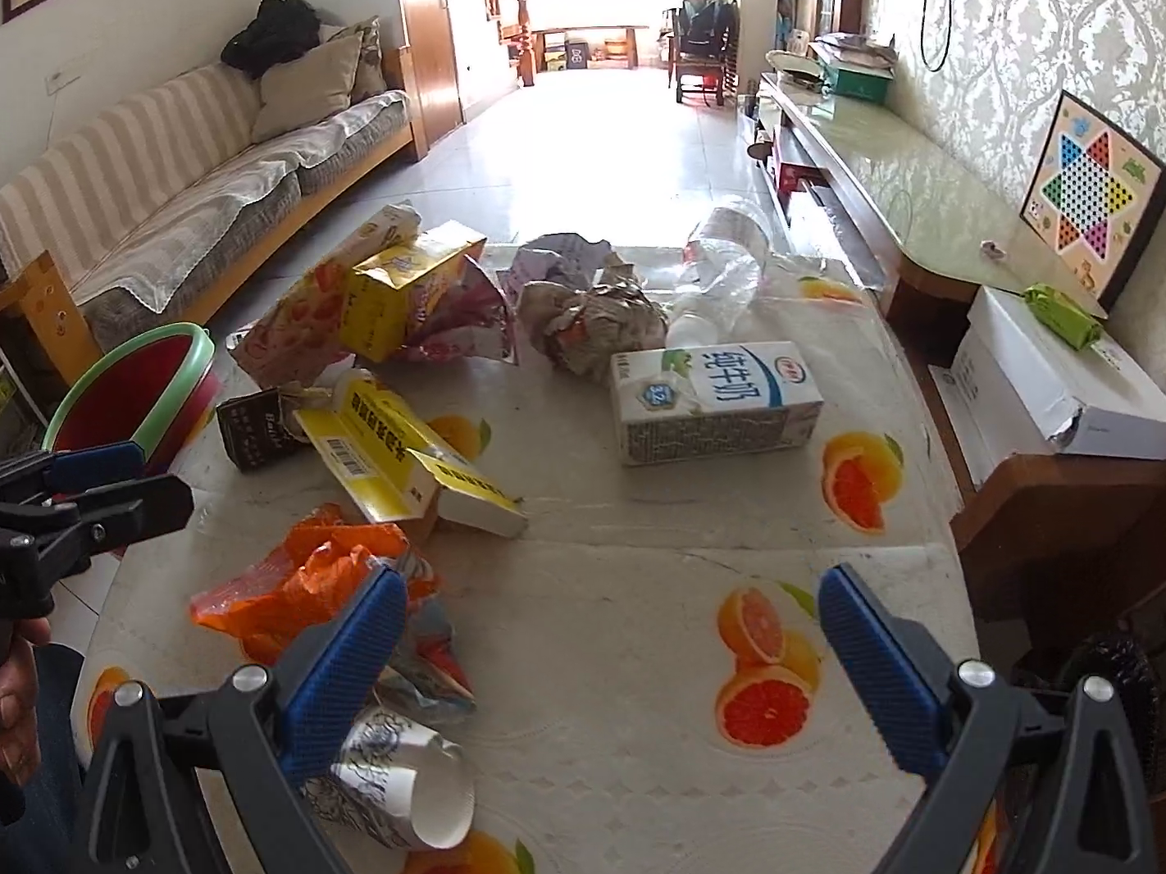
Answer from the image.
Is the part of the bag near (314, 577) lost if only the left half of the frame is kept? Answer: No
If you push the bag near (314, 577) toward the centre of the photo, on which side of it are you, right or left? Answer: Left
